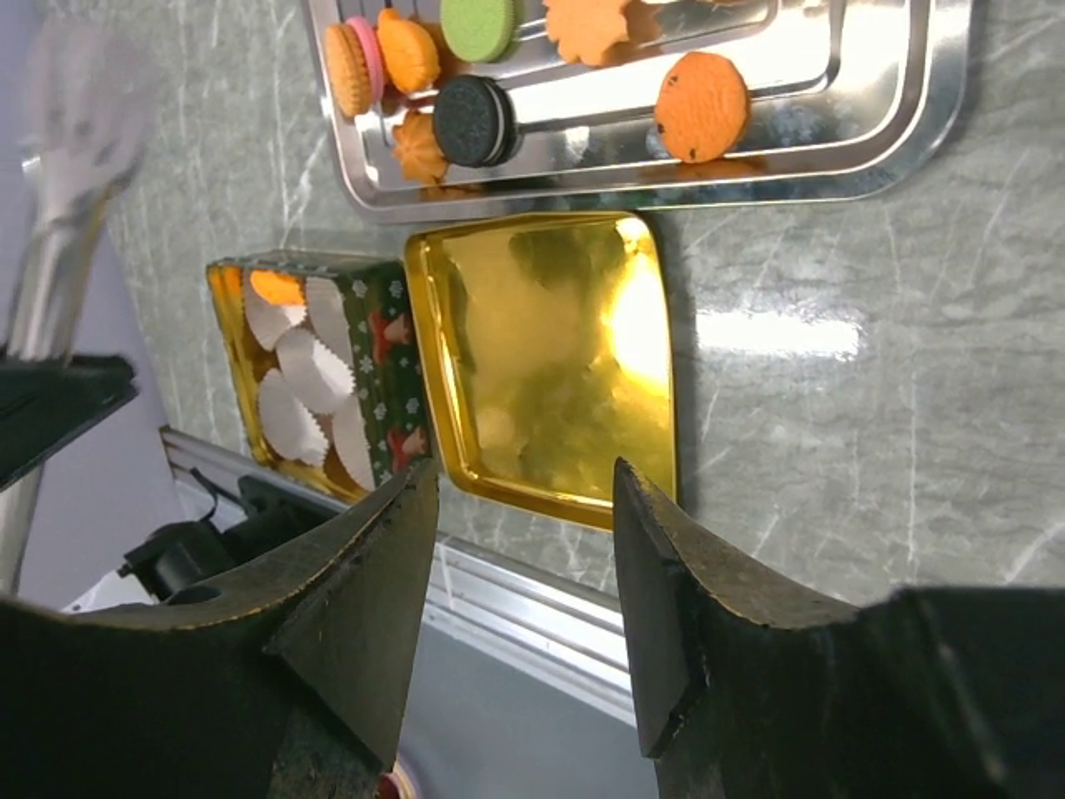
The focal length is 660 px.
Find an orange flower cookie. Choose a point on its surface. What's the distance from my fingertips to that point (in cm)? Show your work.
Where the fingertips would meet: at (522, 477), depth ≈ 14.9 cm
Orange flower cookie: at (420, 157), depth ≈ 37.5 cm
Ahead = object depth - fingertip depth = 37.5 - 14.9 = 22.6 cm
Right of the fingertips ≈ -6.7 cm
Down from the fingertips ≈ -15.6 cm
Straight-line distance = √(ahead² + right² + down²) = √(22.6² + (-6.7)² + (-15.6)²) = 28.3 cm
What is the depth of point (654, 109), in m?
0.29
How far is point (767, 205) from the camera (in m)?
0.28
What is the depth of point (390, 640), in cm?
10.7
